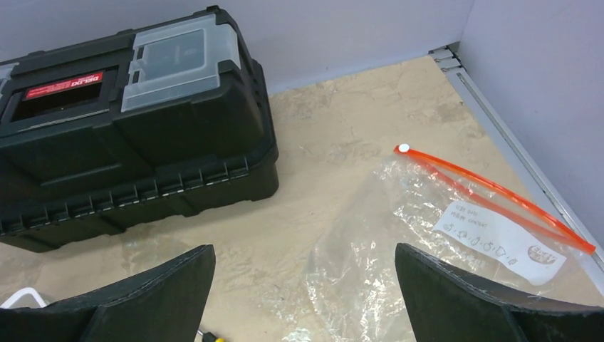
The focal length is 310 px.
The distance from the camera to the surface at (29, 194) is 35 cm.
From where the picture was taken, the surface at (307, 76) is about 59 cm away.
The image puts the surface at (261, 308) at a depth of 39 cm.
